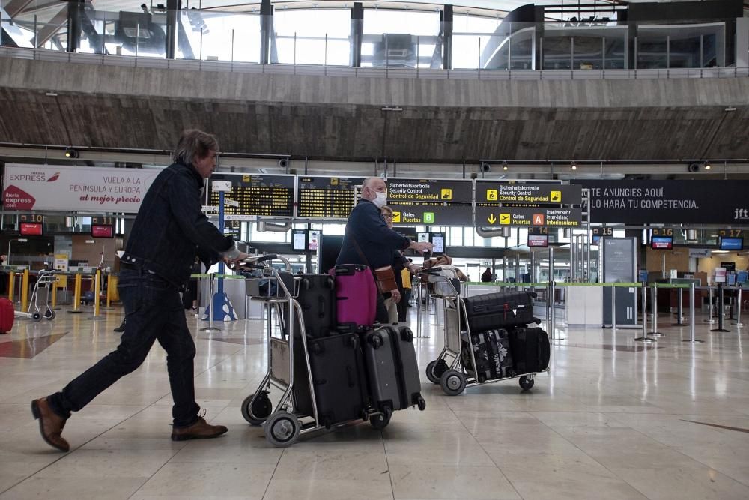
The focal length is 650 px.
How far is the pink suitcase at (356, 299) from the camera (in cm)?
376.8
